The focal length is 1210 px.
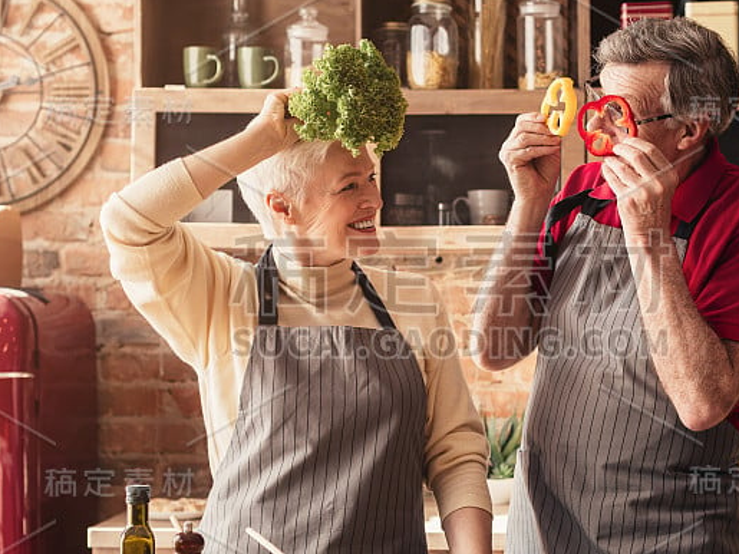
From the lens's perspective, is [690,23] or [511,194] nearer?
[690,23]

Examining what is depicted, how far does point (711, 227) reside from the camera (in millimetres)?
2026

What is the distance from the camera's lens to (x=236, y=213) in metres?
3.45

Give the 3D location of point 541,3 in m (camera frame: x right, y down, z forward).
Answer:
(0.49, -0.78, 3.44)

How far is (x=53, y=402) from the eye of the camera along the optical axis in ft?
11.4

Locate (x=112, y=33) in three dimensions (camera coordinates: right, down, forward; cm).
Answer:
(-81, -77, 390)

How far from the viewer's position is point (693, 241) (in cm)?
203

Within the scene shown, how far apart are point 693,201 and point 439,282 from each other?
1776mm

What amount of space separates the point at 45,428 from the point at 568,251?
1778mm

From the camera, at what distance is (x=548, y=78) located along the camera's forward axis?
11.1 feet

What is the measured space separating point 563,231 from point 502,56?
1305 mm

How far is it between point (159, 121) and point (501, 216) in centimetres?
100

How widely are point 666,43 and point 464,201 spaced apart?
1.41 metres

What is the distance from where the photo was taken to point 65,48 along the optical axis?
12.8 ft

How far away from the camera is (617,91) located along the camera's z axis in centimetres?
207

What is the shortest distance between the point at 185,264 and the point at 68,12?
2.20m

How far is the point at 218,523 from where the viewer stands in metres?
1.88

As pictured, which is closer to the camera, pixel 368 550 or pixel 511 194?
pixel 368 550

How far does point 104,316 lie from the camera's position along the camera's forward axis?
3890 mm

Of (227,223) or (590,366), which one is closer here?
(590,366)

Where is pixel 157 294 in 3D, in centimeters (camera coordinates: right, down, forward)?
(-33, 3, 190)
